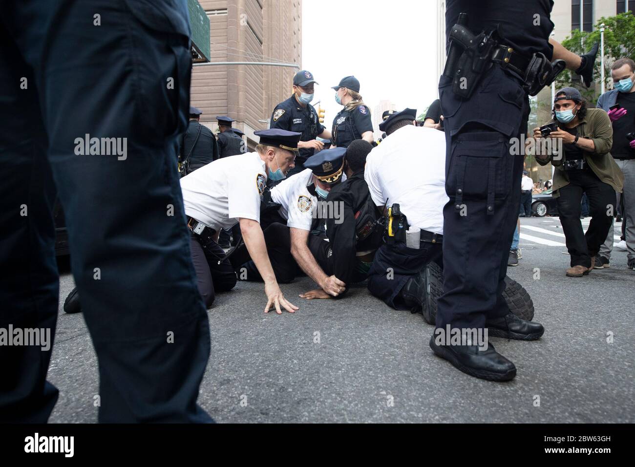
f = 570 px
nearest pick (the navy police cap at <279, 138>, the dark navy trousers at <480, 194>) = dark navy trousers
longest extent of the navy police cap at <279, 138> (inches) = 10
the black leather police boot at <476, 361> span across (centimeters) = 12
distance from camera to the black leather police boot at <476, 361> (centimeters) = 189
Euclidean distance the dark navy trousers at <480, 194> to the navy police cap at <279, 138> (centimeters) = 144
